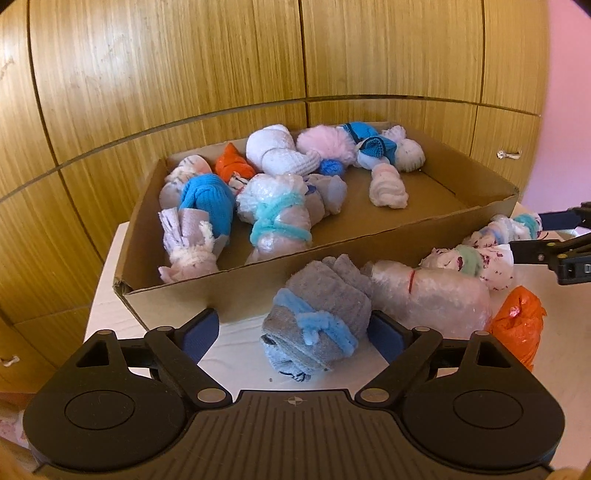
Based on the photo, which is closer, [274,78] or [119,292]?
[119,292]

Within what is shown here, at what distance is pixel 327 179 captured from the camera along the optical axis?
22.3cm

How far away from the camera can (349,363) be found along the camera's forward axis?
0.452 feet

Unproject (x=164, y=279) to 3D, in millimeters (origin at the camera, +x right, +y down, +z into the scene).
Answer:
(-74, 16, 140)

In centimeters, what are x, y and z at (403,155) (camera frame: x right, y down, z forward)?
(12.0, -10.7, 28.0)

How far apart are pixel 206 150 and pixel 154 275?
0.628ft

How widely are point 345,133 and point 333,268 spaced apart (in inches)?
8.17

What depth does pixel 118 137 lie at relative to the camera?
260mm

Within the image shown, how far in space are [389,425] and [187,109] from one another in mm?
335

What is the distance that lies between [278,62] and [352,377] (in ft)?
1.048

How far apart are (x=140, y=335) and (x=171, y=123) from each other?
244mm

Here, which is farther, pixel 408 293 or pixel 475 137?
pixel 475 137

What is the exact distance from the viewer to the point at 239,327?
0.525 feet

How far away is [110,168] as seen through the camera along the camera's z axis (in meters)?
0.278

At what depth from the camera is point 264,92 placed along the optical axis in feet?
0.936

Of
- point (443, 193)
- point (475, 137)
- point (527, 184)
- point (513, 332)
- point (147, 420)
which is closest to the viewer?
point (147, 420)

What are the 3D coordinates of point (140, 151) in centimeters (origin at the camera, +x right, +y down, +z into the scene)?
(-19.2, -12.1, 28.1)

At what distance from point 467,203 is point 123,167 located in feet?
1.320

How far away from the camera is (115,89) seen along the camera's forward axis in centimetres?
22.3

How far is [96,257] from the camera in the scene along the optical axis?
1.122 ft

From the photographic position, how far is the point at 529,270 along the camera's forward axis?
170 mm

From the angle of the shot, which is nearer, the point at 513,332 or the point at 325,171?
the point at 513,332

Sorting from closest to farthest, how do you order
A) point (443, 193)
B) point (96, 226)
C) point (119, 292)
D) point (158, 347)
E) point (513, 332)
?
1. point (158, 347)
2. point (513, 332)
3. point (119, 292)
4. point (443, 193)
5. point (96, 226)
